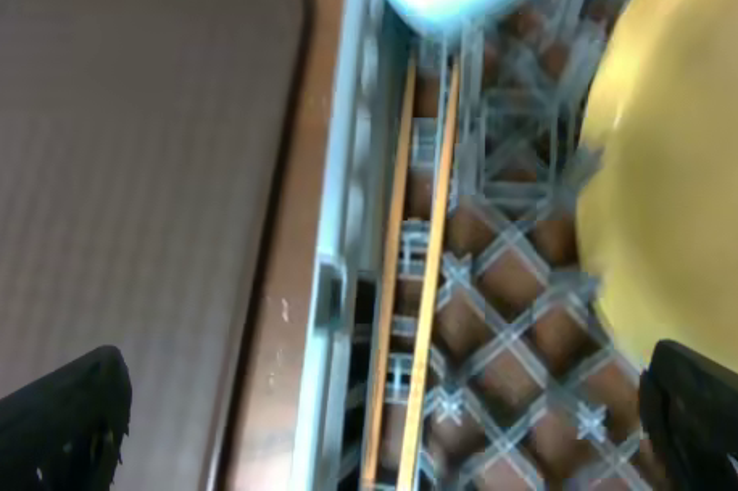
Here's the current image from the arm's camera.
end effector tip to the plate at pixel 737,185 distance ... 181 mm.
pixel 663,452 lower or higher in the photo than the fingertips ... Lower.
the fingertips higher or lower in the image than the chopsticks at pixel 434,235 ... Lower.
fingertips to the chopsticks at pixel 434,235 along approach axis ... 188 mm.
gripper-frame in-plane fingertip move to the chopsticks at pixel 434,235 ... Right 31 mm and down 70 mm.
